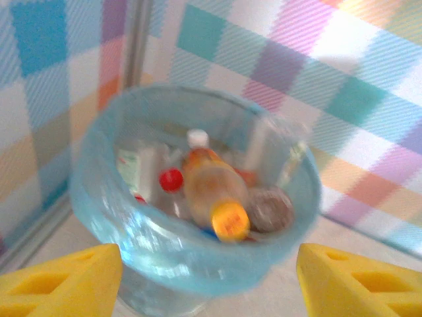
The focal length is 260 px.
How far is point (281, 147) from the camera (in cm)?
33.6
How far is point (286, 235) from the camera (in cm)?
24.6
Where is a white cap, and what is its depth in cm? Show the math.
Pixel: (197, 137)
Edge pixels: (187, 138), (208, 137)
Apparent span = sqrt((208 - 187)**2 + (138 - 137)**2) = 21 px
Physical span ~ 3.4 cm
Depth = focal length * physical span / apparent span = 260 * 3.4 / 21 = 42.1 cm
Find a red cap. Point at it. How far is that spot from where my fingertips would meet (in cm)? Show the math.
Where the fingertips would meet: pixel (209, 257), depth ~ 9.3 cm
Red cap: pixel (171, 179), depth ~ 32.5 cm
Forward = object depth - fingertip depth = 32.5 - 9.3 = 23.2 cm
Right of the fingertips ~ -4.5 cm
Down from the fingertips ~ -1.0 cm
Distance = sqrt(forward**2 + right**2 + down**2) = sqrt(23.2**2 + (-4.5)**2 + (-1.0)**2) = 23.7 cm
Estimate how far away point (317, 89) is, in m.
0.532
